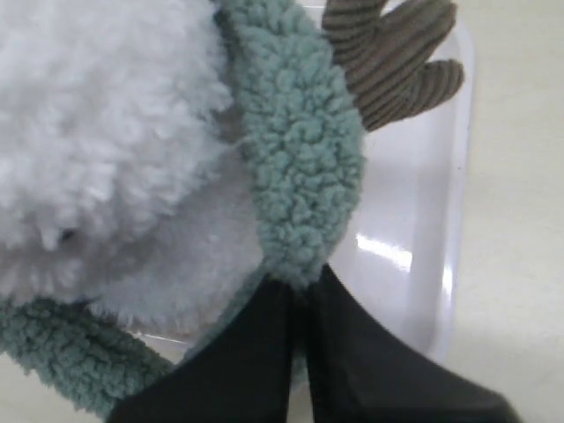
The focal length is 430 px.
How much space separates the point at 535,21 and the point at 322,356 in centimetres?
22.9

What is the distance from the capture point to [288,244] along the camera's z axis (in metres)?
0.104

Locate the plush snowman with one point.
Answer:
[96, 114]

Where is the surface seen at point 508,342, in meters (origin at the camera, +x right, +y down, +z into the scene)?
(0.102, 0.067, 0.197)

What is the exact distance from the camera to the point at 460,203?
0.705 ft

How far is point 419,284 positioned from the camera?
21.0cm

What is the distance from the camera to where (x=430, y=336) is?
0.667ft

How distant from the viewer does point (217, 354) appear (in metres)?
0.072

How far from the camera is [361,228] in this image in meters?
0.219

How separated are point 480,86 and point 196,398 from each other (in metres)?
0.220

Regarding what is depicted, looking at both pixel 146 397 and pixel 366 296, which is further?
pixel 366 296

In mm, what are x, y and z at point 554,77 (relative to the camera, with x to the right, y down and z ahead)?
(137, -59, 220)

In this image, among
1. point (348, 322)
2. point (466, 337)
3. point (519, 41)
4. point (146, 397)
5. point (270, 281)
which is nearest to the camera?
point (146, 397)

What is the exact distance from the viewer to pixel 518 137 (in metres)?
0.217

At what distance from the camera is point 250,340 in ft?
0.253

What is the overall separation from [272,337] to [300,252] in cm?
2.9

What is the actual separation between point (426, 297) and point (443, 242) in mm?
28

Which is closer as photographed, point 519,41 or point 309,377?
point 309,377

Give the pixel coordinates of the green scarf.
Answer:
[300,167]
